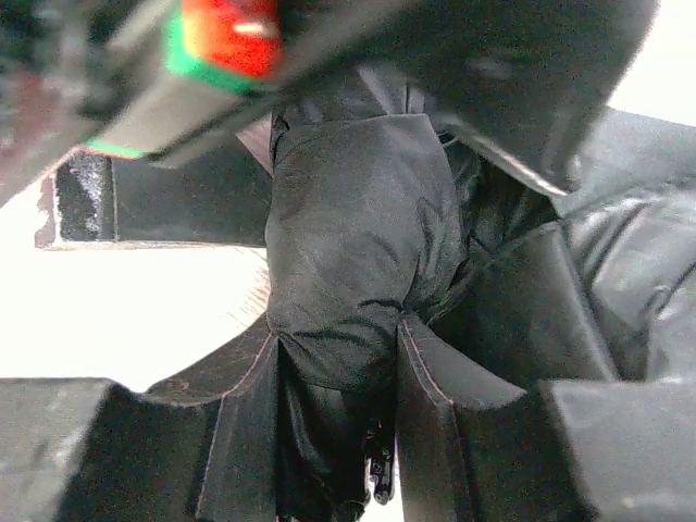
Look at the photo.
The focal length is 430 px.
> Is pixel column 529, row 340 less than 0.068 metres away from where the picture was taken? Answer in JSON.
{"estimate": false}
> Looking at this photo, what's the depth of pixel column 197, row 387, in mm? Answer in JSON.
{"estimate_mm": 75}
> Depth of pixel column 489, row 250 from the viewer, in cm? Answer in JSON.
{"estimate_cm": 18.0}
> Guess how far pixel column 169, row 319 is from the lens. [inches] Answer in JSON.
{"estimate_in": 5.9}
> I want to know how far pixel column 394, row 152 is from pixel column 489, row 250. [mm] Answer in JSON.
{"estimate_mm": 79}
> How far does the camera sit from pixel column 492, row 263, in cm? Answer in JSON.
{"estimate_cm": 17.8}
